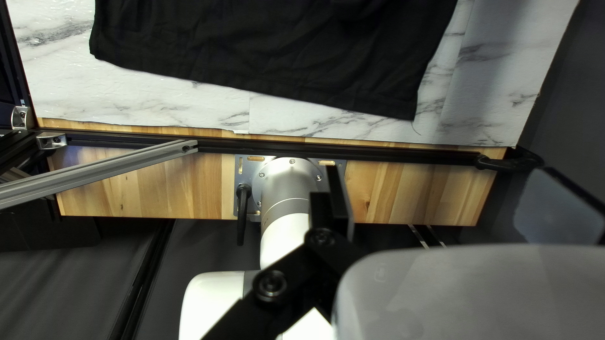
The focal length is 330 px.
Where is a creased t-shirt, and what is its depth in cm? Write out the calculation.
Pixel: (337, 53)
Edges: (102, 59), (429, 59)
Size in the image = 429 - 102 = 327 px
Physical size ~ 46.1 cm
Distance from the camera = focal length * physical size / size in the image = 330 * 46.1 / 327 = 46.5 cm
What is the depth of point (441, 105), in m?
0.531
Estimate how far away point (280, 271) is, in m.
0.099
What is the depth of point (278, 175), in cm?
50.8
